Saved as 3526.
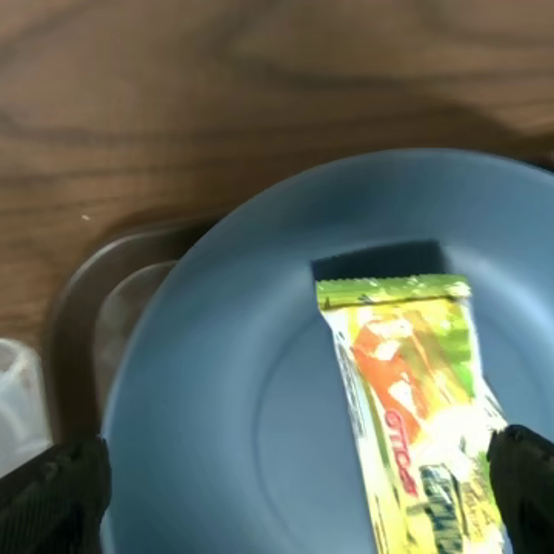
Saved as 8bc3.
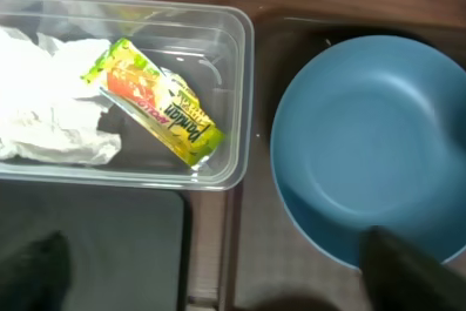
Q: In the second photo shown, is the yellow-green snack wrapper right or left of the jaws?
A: left
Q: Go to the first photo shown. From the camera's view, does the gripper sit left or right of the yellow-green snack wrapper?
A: left
